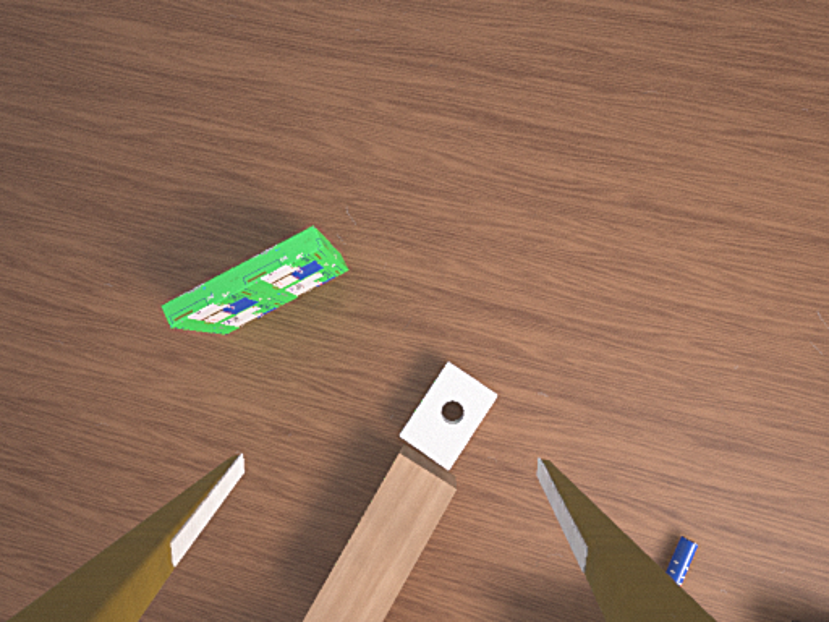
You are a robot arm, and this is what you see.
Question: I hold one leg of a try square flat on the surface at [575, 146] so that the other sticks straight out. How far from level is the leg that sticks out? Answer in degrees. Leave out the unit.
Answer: 90

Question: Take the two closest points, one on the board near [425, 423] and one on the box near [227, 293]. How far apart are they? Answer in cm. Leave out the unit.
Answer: 10.8

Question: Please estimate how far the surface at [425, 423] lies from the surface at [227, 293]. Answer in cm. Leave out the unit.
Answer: 16.1

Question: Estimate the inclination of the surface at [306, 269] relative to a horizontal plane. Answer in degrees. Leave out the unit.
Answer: 90

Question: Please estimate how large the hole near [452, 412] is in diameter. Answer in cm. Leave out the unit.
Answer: 1.7

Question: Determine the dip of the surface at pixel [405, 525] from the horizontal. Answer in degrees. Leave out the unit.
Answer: 0

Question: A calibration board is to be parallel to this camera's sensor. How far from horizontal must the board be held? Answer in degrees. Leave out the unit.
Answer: 8

